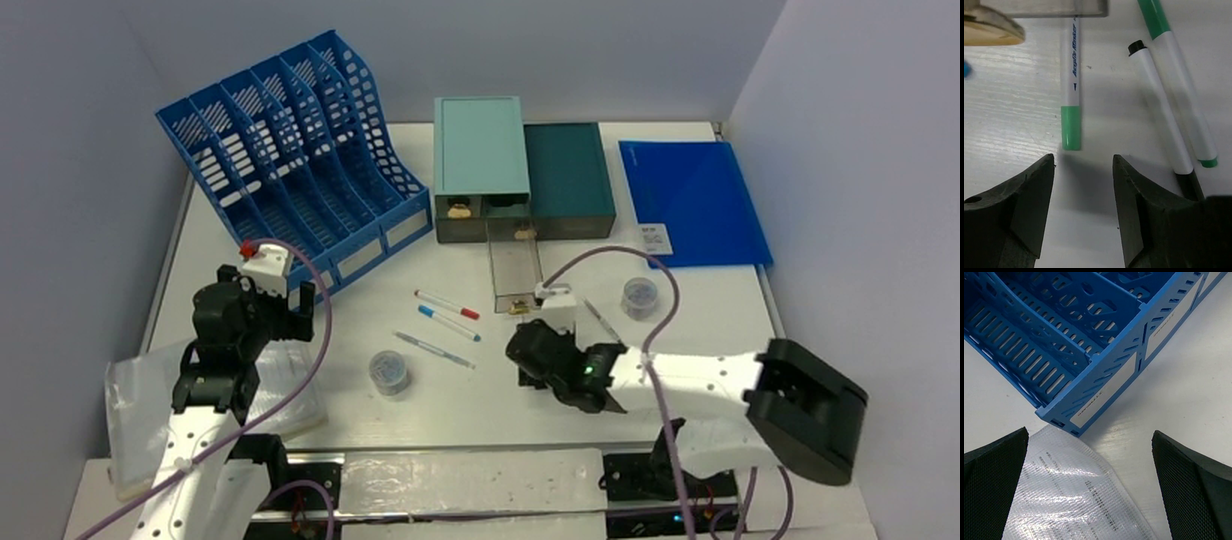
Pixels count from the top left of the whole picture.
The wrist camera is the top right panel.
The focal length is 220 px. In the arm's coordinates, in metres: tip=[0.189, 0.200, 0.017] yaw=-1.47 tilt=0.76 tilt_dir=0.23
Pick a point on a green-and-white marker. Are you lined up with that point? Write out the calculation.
Green-and-white marker: at (1180, 83)
Going straight down, the gripper lands at: (1085, 156)
Offset right in the picture ≈ 0.066 m
Offset up in the picture ≈ 0.052 m
Picture right, in the arm's axes = (cos(yaw), sin(yaw)) = (cos(-1.47), sin(-1.47)) = (0.101, -0.995)
Picture up, in the arm's axes = (-sin(yaw), cos(yaw)) = (0.995, 0.101)
Move = offset right × picture right + offset up × picture up = 0.066 × (0.101, -0.995) + 0.052 × (0.995, 0.101) = (0.058, -0.060) m
Goal = tip + move = (0.189, 0.200) + (0.058, -0.060) = (0.247, 0.140) m
Distance to move = √(0.058² + (-0.060)²) = 0.083 m
Lined up (within 0.02 m)? 0.083 ≥ 0.02, so no
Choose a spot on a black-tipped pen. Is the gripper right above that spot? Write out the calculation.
Black-tipped pen: at (1158, 105)
Going straight down, the gripper lands at: (1085, 156)
Offset right in the picture ≈ 0.051 m
Offset up in the picture ≈ 0.037 m
Picture right, in the arm's axes = (cos(yaw), sin(yaw)) = (cos(-1.47), sin(-1.47)) = (0.101, -0.995)
Picture up, in the arm's axes = (-sin(yaw), cos(yaw)) = (0.995, 0.101)
Move = offset right × picture right + offset up × picture up = 0.051 × (0.101, -0.995) + 0.037 × (0.995, 0.101) = (0.042, -0.047) m
Goal = tip + move = (0.189, 0.200) + (0.042, -0.047) = (0.231, 0.153) m
Distance to move = √(0.042² + (-0.047)²) = 0.063 m
Lined up (within 0.02 m)? 0.063 ≥ 0.02, so no
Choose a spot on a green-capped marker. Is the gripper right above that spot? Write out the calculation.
Green-capped marker: at (1071, 95)
Going straight down, the gripper lands at: (1085, 156)
Offset right in the picture ≈ -0.010 m
Offset up in the picture ≈ 0.044 m
Picture right, in the arm's axes = (cos(yaw), sin(yaw)) = (cos(-1.47), sin(-1.47)) = (0.101, -0.995)
Picture up, in the arm's axes = (-sin(yaw), cos(yaw)) = (0.995, 0.101)
Move = offset right × picture right + offset up × picture up = -0.010 × (0.101, -0.995) + 0.044 × (0.995, 0.101) = (0.043, 0.014) m
Goal = tip + move = (0.189, 0.200) + (0.043, 0.014) = (0.232, 0.214) m
Distance to move = √(0.043² + 0.014²) = 0.045 m
Lined up (within 0.02 m)? 0.045 ≥ 0.02, so no
